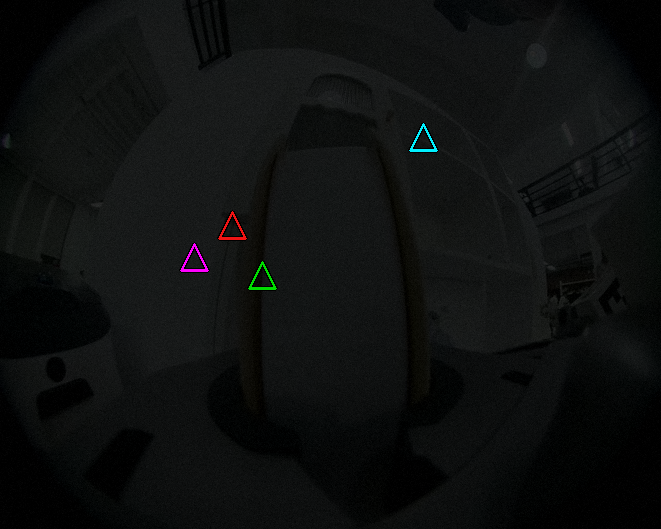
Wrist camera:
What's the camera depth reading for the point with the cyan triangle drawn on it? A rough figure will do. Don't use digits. fifty-four centimetres
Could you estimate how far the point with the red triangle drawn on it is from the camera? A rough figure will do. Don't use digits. twenty centimetres
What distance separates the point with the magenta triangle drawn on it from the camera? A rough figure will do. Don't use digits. thirty-eight centimetres
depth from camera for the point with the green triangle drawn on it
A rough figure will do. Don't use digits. five centimetres
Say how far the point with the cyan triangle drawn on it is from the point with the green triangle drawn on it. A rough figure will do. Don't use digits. eighty-eight centimetres
